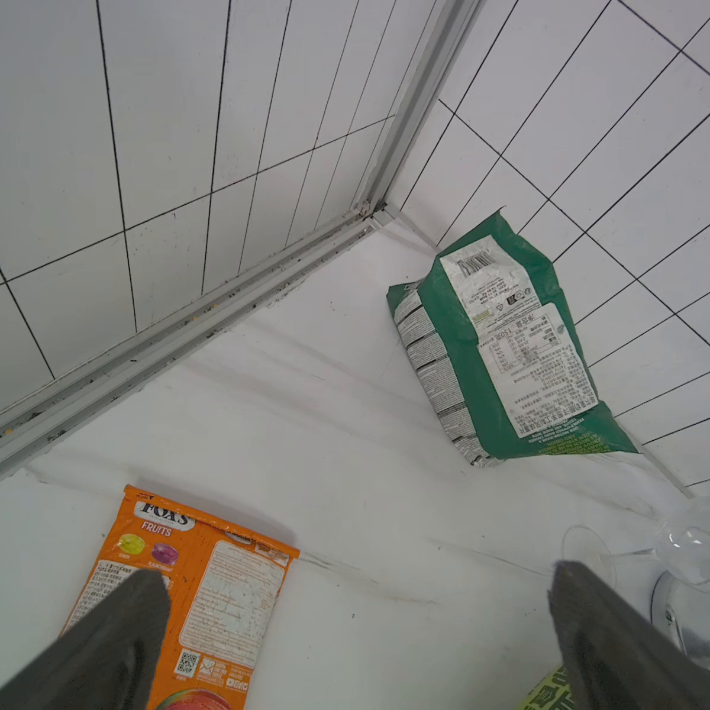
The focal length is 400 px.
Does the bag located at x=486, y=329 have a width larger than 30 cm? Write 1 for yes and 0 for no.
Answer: 0
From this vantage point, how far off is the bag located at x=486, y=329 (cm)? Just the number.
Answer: 37.9
